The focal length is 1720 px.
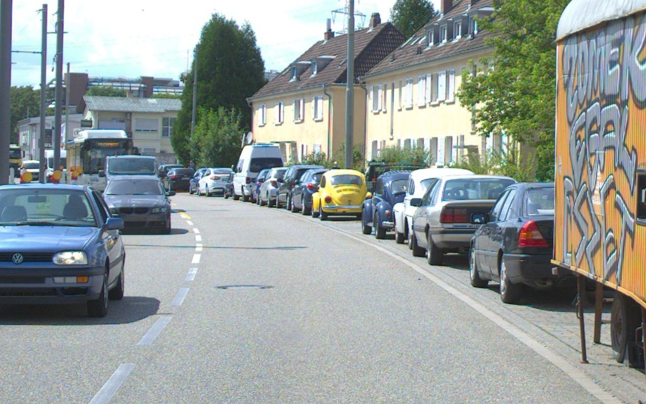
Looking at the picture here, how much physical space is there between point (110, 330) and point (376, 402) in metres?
5.49

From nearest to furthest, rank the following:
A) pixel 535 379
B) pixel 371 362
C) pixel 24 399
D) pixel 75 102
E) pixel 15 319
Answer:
pixel 24 399
pixel 535 379
pixel 371 362
pixel 15 319
pixel 75 102

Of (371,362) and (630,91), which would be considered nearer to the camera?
(630,91)

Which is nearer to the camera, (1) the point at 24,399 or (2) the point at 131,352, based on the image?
(1) the point at 24,399

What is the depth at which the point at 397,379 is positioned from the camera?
41.0ft

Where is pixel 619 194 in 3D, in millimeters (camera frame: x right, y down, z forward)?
(2028, -52, 11729)

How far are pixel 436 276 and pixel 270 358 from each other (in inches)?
405

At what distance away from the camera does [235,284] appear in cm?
2247

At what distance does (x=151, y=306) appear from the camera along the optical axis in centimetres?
1888

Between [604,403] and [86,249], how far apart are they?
8.11 meters

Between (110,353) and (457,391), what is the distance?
11.8 ft

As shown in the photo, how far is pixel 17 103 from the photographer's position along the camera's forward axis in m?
37.5

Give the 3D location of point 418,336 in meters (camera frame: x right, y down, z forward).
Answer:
(0.87, 1.22, 15.67)

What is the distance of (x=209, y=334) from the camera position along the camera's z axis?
15759mm

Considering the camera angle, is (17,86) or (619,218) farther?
(17,86)

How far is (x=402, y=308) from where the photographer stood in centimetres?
1867

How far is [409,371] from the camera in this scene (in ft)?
42.6

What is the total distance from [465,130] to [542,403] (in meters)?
65.7

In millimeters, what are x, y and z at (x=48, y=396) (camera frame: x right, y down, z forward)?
(-1835, 1289, 11540)

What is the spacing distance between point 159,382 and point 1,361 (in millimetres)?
1905

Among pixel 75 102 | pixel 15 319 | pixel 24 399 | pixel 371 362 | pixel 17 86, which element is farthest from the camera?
pixel 75 102

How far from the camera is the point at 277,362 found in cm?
1355

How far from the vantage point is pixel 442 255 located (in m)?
28.9
